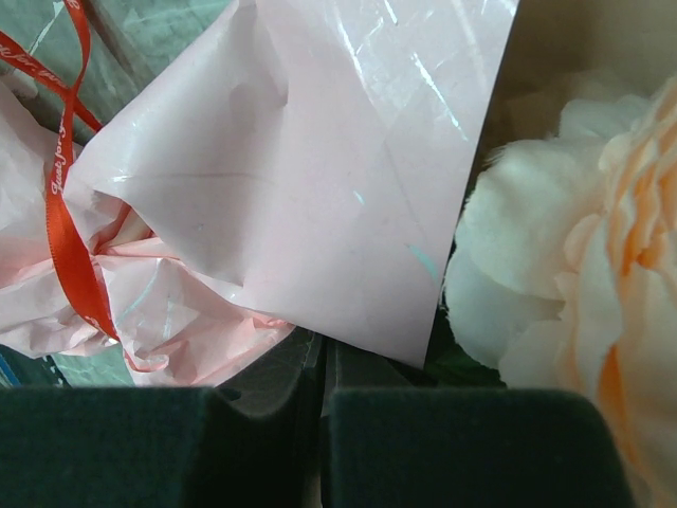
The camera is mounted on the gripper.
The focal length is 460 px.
What is the distance between pixel column 268, row 249 and pixel column 529, row 164, measured point to point? Give it in cm.
5.3
How much is the distance from pixel column 288, row 234 to pixel column 53, row 284? Give it in cm.
9.2
please estimate depth for pixel column 529, row 164
Give it in cm.
6.5
how far between pixel column 588, row 377 and pixel column 345, row 78
Give it in cm.
5.4
